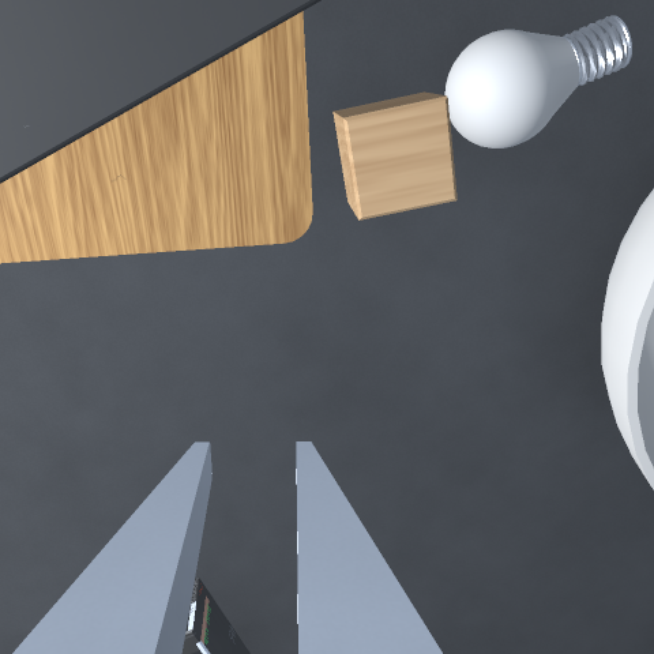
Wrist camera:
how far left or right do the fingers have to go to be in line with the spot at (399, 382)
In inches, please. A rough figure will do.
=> 2 inches right.
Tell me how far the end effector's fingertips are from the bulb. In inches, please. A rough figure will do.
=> 5 inches.
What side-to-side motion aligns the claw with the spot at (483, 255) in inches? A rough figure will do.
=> 3 inches right.
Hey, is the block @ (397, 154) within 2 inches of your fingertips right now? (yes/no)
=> No.
